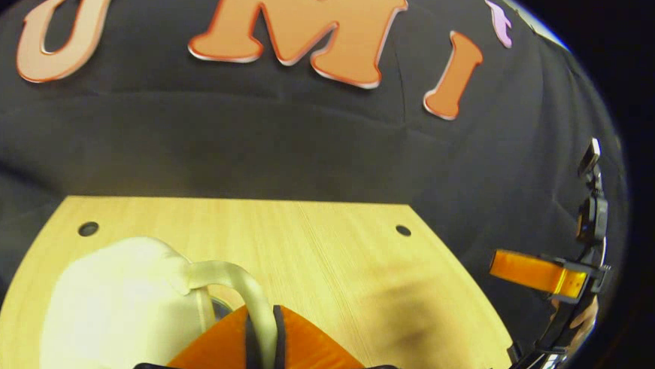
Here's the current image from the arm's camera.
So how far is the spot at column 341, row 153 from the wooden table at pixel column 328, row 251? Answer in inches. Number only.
11.1
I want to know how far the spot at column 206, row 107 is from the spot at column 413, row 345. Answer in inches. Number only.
27.3
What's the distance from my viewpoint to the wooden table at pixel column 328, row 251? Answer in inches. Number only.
22.3
